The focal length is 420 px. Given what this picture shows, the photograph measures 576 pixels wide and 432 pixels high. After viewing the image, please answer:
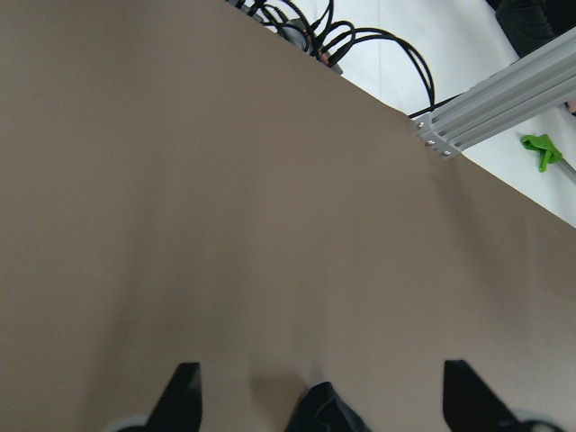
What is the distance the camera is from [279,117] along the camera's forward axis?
39.7 centimetres

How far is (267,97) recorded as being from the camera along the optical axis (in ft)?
1.301

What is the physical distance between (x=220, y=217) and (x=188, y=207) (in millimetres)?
26

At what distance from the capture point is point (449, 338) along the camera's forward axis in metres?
0.450

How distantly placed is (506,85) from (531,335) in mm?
328

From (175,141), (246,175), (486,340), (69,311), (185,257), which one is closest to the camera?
(69,311)

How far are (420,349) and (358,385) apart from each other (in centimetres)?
9.7

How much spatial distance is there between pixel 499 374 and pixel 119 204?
0.461 meters

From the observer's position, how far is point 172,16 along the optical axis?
35.9 centimetres

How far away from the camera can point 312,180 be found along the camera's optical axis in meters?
0.396

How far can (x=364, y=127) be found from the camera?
1.564 ft

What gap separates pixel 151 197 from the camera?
0.944 ft

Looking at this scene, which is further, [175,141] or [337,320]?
[337,320]

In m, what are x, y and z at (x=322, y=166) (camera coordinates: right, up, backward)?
(0.034, 0.050, -0.411)

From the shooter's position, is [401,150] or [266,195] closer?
[266,195]

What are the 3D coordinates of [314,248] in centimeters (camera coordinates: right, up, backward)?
(2.3, -2.7, -37.1)

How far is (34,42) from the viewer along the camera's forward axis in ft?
0.894

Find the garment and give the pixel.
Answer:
[326,413]
